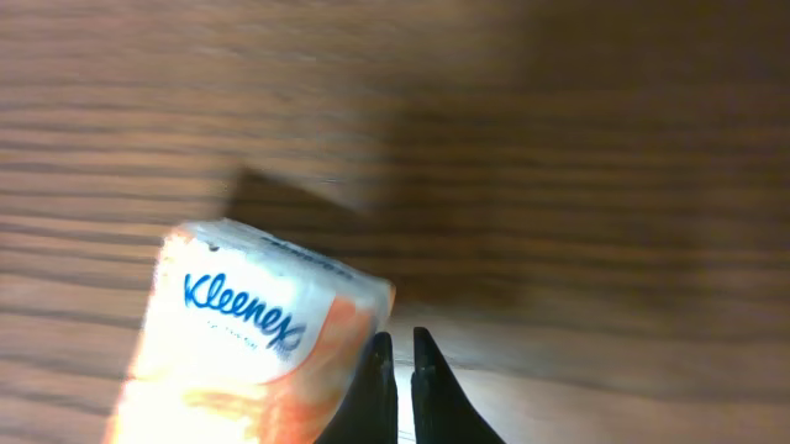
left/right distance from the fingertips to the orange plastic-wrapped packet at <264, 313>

That's 2.6 cm to the left.

